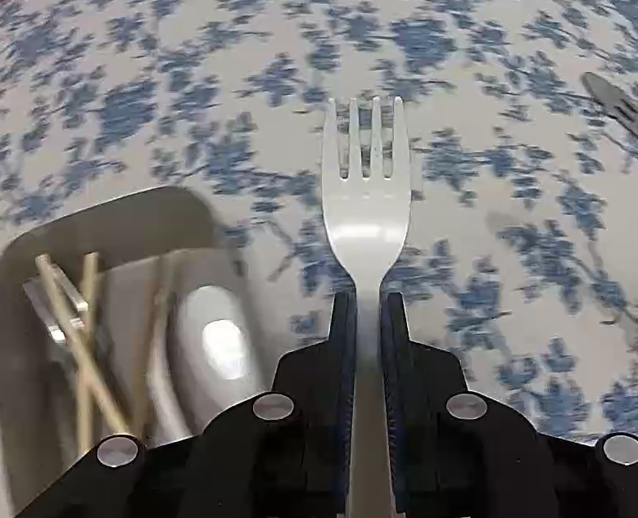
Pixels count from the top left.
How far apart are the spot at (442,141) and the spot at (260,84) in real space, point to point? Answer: 13.5cm.
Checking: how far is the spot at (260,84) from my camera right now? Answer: 34.1cm.
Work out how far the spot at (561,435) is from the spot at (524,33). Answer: 31.0cm.
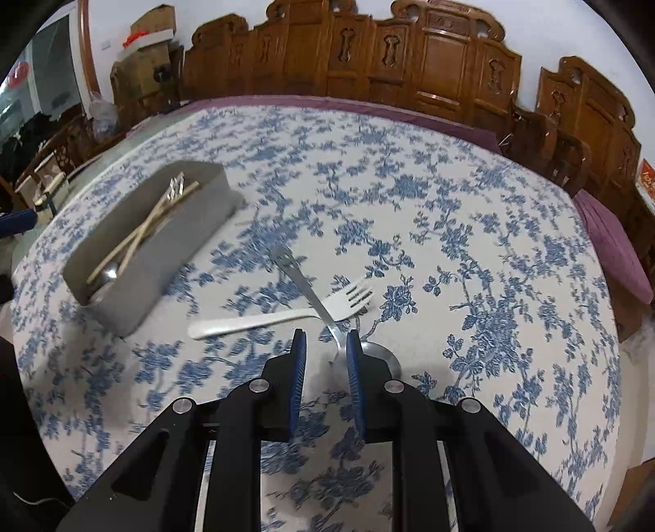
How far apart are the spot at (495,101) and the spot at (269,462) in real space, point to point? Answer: 129.3cm.
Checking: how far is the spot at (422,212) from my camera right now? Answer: 27.3cm.
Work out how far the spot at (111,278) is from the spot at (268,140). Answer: 34.6cm.
